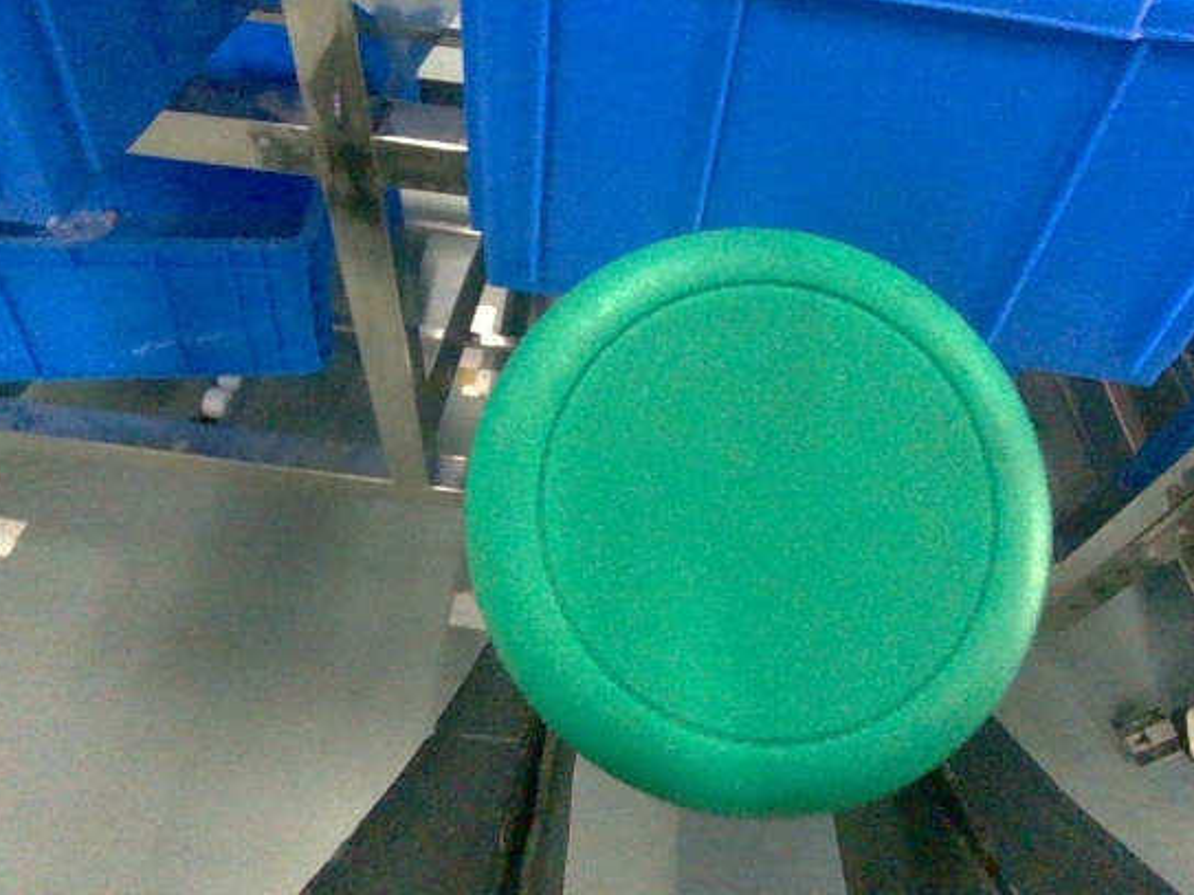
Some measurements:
- I'd like the distance from the camera to the blue bin. No need to be exact.
- Close to 317 millimetres.
- I'd like the distance from the camera to the green button. No need to be exact.
- Close to 65 millimetres.
- Am I right that the green button is wider than 90 millimetres?
- No
- What is the true 3D distance from the blue bin to the green button? No need to be exact.
- Looks like 289 millimetres.
